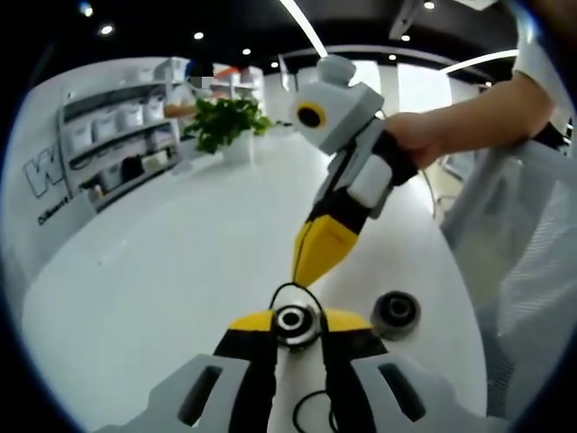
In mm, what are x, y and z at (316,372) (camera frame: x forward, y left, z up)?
(107, -16, -110)

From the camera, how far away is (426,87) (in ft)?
10.227

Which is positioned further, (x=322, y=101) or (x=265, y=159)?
(x=265, y=159)

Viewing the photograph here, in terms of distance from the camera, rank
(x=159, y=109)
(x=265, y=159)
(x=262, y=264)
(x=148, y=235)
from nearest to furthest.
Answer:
(x=262, y=264)
(x=148, y=235)
(x=265, y=159)
(x=159, y=109)

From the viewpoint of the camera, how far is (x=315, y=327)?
12.4 cm

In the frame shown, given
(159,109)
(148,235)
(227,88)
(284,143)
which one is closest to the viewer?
(148,235)

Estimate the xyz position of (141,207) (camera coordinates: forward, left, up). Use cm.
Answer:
(46.8, 49.3, 4.1)

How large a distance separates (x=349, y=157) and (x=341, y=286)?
12.2 centimetres

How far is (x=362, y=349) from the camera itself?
0.064 m

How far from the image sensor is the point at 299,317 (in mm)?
131

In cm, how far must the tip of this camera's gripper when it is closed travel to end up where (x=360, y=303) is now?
7.1

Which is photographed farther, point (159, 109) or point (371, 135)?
point (159, 109)

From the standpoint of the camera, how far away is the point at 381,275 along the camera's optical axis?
18.0cm

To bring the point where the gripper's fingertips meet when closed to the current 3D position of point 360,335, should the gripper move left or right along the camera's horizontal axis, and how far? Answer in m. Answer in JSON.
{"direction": "right", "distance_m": 0.028}

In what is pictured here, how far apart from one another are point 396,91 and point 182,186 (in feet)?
17.453

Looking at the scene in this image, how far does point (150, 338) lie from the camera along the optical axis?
0.408ft

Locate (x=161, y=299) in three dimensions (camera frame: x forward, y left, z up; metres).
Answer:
(0.173, 0.157, -0.093)

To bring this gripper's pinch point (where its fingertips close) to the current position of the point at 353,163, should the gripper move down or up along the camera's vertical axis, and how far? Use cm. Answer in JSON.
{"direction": "up", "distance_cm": 9.8}

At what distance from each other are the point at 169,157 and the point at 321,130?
278.4cm

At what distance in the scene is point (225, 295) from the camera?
0.179 meters

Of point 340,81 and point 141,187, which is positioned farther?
point 141,187

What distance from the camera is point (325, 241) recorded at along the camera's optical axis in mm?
115

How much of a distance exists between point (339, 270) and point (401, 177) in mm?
115

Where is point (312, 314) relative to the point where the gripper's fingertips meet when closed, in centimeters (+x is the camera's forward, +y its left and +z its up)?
(1.7, -1.0, -1.2)

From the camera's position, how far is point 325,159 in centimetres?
62.7

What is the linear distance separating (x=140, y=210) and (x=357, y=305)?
0.619 m
